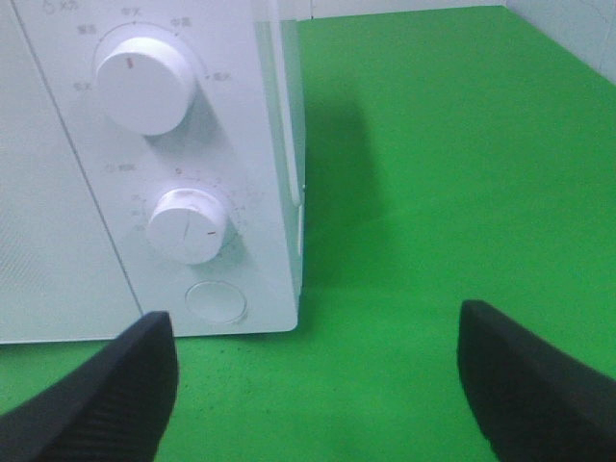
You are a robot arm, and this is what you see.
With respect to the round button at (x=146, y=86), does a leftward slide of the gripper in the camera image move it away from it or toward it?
Toward it
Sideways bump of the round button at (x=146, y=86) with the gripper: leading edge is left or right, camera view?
Left
